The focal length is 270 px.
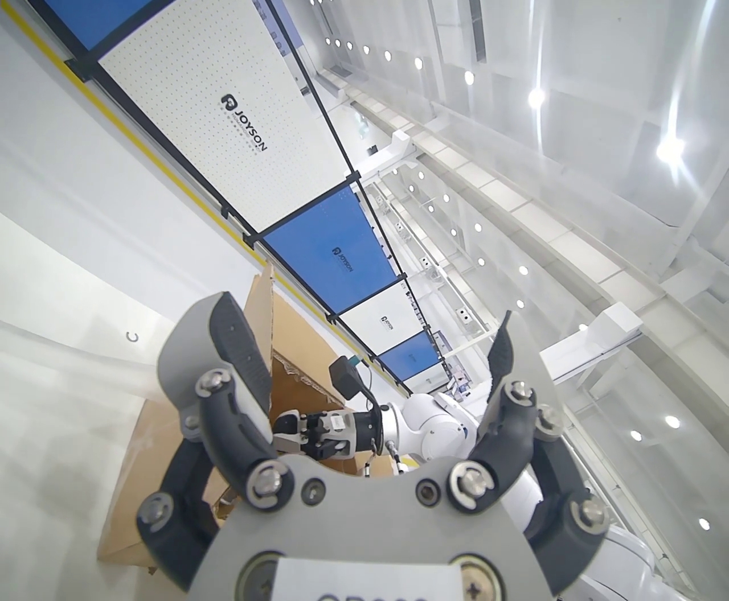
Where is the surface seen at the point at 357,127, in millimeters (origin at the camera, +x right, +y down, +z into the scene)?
(-426, -5264, 8114)

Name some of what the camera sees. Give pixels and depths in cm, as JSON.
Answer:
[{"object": "box", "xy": [297, 342], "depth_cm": 50.1}]

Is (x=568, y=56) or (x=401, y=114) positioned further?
(x=401, y=114)

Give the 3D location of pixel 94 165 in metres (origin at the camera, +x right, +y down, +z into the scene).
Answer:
(-1.357, -0.662, 1.230)

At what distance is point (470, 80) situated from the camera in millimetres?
5720

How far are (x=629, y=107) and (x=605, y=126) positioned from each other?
475 millimetres

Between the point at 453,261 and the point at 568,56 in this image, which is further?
the point at 453,261

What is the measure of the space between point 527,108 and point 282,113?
5.367 metres

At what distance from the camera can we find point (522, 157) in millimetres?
5801

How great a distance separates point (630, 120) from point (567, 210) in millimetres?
2010

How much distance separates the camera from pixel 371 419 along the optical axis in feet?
1.306

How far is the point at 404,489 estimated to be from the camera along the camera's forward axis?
0.056 m

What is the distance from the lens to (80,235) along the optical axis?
101.5cm

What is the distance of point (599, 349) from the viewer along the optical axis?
4.820 meters

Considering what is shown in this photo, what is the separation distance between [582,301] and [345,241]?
5.368m

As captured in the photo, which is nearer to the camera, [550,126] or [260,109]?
[260,109]

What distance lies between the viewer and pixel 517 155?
5869 mm

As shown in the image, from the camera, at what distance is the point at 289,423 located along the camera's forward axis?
1.398 feet
